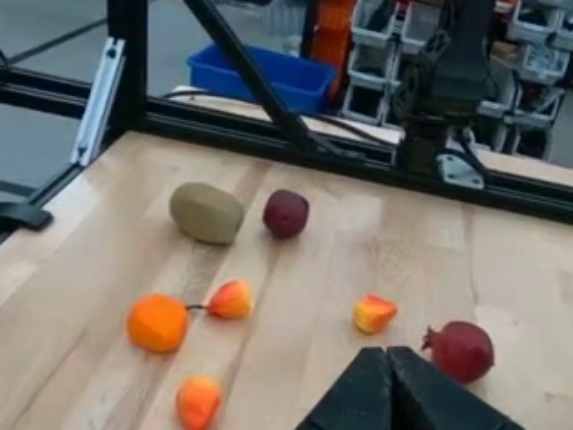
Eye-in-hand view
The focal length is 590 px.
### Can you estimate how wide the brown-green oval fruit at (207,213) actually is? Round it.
Approx. 0.07 metres.

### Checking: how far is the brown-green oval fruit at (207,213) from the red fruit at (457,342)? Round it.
Approx. 0.25 metres.

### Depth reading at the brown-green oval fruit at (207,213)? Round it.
Approx. 0.54 metres.

